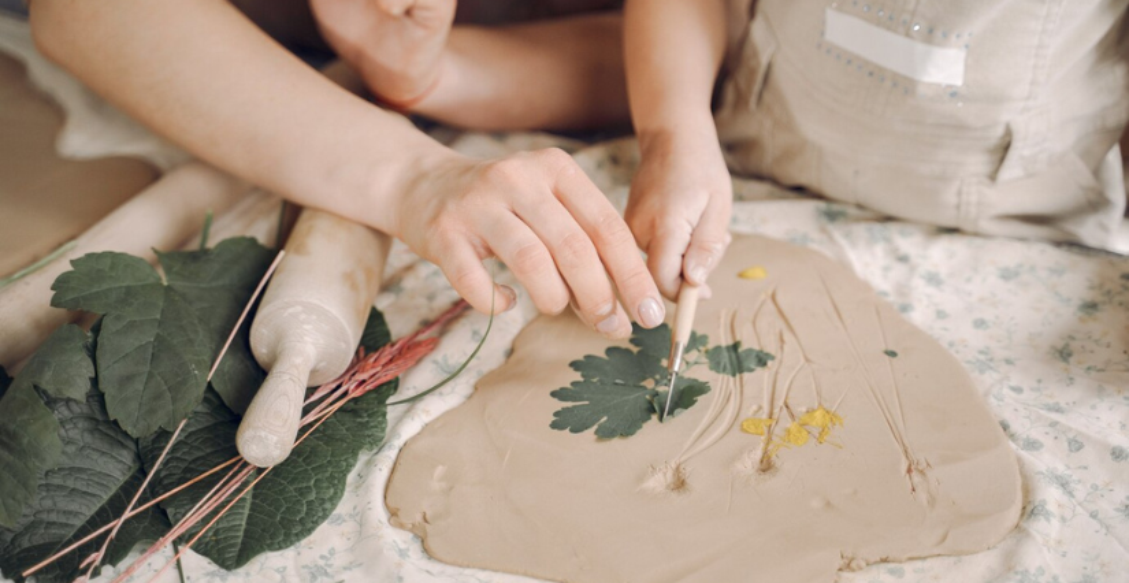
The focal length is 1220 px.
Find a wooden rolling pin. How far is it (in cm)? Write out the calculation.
Pixel: (309, 326)
Opposite edges: (255, 463), (351, 222)
Size in the image = √((351 − 255)² + (463 − 222)²) = 259 px
True size ≈ 15.6 cm
Depth = focal length × true size ÷ size in the image = 1220 × 15.6 ÷ 259 = 73.5 cm
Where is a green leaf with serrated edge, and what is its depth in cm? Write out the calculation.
Pixel: (278, 490)
Opposite edges: (163, 504), (382, 438)
Size in the image = √((382 − 163)² + (504 − 438)²) = 229 px
True size ≈ 13.1 cm
Depth = focal length × true size ÷ size in the image = 1220 × 13.1 ÷ 229 = 69.8 cm
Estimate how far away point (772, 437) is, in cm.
70.9
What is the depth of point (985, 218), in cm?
85.0
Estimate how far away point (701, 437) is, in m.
0.712
